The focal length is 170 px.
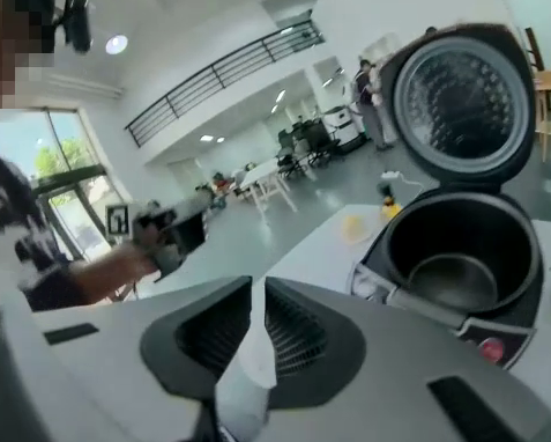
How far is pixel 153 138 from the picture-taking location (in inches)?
143.19

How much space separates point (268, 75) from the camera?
3388 mm

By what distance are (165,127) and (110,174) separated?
1822 millimetres

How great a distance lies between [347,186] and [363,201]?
0.58 meters

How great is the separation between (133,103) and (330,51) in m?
5.70

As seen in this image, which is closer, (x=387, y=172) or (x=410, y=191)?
(x=410, y=191)

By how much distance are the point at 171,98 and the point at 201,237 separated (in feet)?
17.14

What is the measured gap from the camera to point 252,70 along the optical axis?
350.6 centimetres

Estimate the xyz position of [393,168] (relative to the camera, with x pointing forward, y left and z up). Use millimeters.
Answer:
(2235, -1738, 712)

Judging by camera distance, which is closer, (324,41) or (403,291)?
(403,291)

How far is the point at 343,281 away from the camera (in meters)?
0.48

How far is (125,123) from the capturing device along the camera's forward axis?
3.45 meters

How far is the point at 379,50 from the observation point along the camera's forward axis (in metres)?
1.99

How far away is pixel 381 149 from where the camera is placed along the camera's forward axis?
2929 mm

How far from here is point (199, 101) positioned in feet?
12.05

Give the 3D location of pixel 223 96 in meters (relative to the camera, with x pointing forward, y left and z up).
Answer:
(3.465, 1.242, 3.004)

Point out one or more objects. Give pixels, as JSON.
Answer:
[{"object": "rice cooker", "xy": [470, 249]}, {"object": "inner pot", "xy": [455, 279]}]

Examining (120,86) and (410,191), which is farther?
(120,86)
